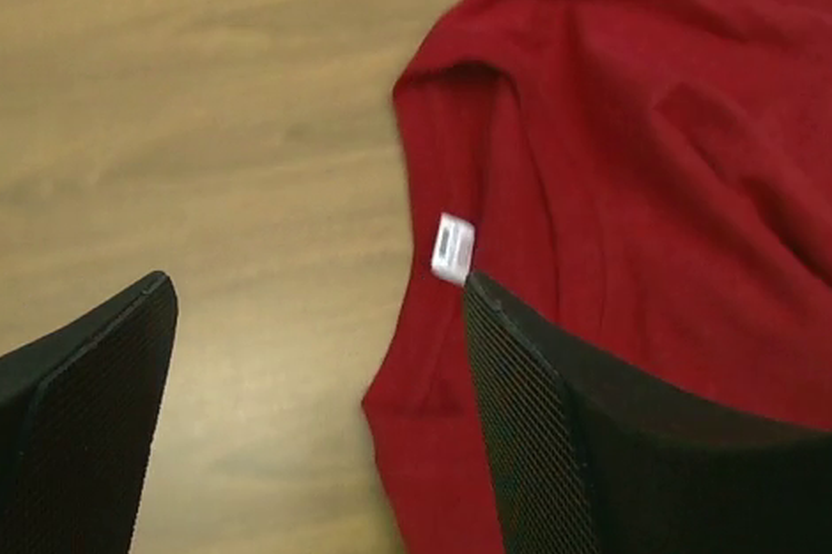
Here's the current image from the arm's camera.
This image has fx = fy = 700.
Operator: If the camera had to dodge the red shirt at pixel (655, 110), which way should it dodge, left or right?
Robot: left
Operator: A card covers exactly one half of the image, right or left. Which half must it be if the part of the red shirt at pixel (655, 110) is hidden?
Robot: right
